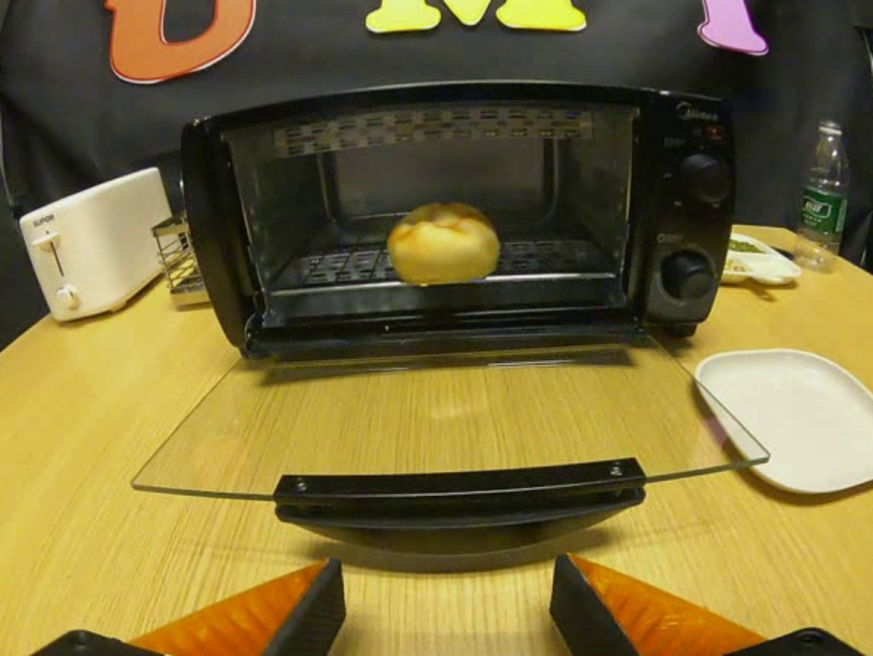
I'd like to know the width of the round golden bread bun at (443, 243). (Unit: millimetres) 65 millimetres, roughly.
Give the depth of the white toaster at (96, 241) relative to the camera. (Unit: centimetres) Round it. I'd say 35 centimetres.
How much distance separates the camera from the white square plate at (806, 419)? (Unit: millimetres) I'd say 224 millimetres.
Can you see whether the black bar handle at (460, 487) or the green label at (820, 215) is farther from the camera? Looks like the green label.
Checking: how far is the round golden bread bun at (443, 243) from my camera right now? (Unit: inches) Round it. That's 10 inches.
